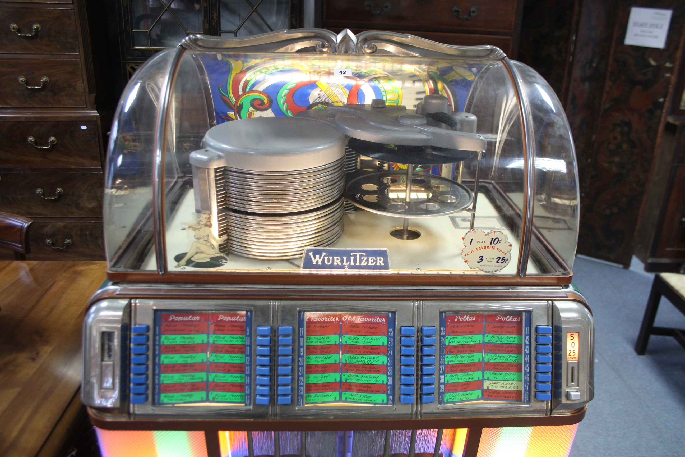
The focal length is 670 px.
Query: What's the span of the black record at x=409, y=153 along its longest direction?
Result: 22.4 centimetres
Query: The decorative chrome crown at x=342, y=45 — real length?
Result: 60.8 centimetres
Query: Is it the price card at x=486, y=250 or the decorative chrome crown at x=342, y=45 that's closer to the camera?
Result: the price card
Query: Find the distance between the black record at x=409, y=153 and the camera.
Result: 119.2 centimetres
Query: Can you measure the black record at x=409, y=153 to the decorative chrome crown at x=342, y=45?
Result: 26.3 centimetres
